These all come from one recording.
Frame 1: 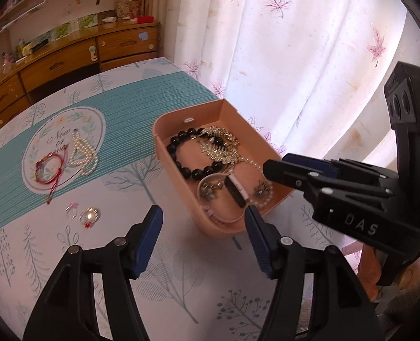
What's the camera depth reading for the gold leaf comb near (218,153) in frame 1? About 228 mm from the camera.
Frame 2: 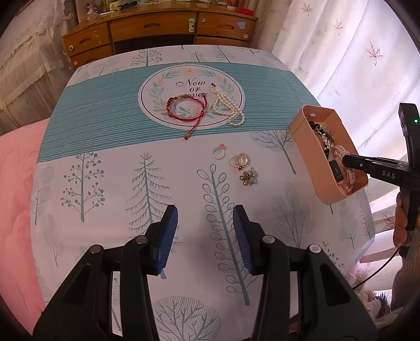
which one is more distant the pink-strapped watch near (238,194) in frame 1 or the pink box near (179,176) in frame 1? the pink-strapped watch
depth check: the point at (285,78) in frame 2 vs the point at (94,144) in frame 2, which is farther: The point at (285,78) in frame 2 lies farther out.
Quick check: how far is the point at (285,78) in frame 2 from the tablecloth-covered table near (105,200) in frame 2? It comes to 487 mm.
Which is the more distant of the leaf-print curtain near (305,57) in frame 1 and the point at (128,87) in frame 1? Farther: the point at (128,87) in frame 1
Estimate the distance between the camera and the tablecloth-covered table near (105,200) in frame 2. Roughly 176 mm from the viewpoint.
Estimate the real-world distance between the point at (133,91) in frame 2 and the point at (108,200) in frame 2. That's roughly 209 mm.
